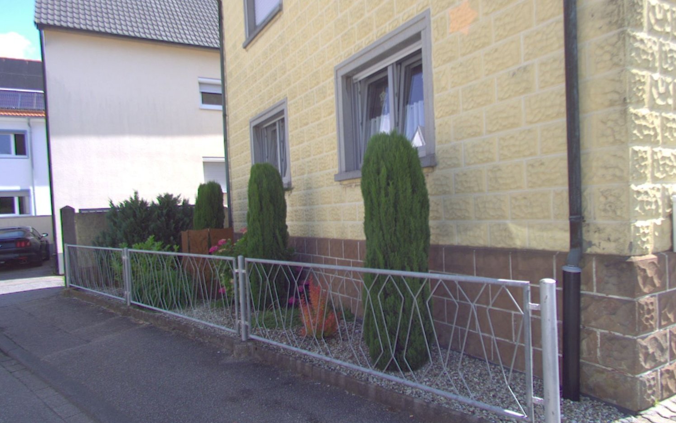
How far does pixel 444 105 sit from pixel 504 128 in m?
0.77

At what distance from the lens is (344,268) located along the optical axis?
5877 mm

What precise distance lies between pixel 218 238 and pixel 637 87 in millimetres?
6179

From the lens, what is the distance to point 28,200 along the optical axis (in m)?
22.7

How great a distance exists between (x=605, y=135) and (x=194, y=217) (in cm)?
886

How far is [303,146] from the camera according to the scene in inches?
272

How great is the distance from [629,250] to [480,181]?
133 cm

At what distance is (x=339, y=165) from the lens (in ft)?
19.5

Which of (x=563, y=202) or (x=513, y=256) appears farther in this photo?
(x=513, y=256)

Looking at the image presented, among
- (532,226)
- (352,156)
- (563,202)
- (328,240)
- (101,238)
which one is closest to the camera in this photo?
(563,202)

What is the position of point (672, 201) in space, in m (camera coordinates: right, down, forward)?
(2.23, -0.06, 3.00)

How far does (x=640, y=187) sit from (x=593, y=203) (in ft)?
0.94

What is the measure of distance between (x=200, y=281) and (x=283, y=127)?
10.1 feet

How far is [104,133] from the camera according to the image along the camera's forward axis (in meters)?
12.9

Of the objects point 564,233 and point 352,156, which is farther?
point 352,156

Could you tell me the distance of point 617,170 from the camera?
9.49 feet

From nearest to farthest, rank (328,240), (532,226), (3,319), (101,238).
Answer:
(532,226) → (328,240) → (3,319) → (101,238)

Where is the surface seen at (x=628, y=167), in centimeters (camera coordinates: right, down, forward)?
(182, -27, 283)

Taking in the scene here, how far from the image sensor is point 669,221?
2.98m

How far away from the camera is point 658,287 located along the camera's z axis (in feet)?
9.25

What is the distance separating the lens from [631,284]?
2.78 m

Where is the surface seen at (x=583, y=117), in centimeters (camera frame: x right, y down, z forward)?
(166, -61, 306)

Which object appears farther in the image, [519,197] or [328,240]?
[328,240]
